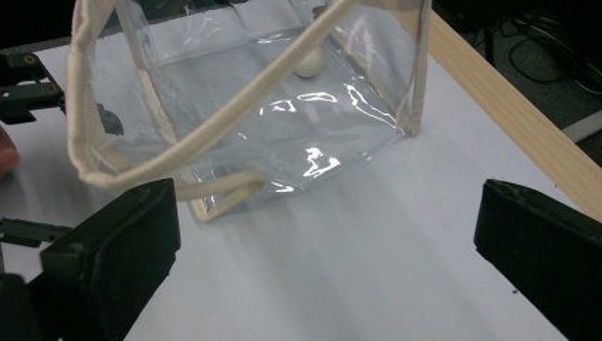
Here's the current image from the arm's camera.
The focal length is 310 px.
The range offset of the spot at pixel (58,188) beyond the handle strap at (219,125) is 15.2 cm.
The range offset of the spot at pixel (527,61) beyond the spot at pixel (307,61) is 102.3 cm.
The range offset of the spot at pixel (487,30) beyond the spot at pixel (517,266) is 138.2 cm.
